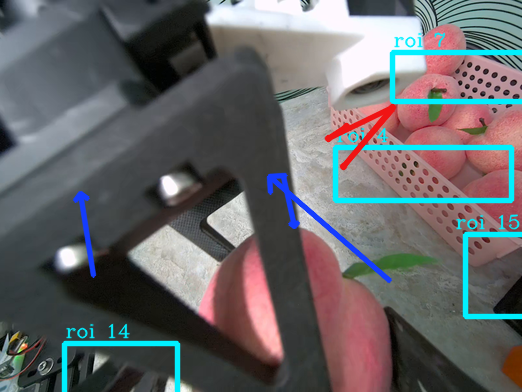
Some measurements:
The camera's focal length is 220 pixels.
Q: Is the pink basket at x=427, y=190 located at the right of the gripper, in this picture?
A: yes
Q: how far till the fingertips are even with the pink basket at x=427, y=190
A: around 19.4 centimetres
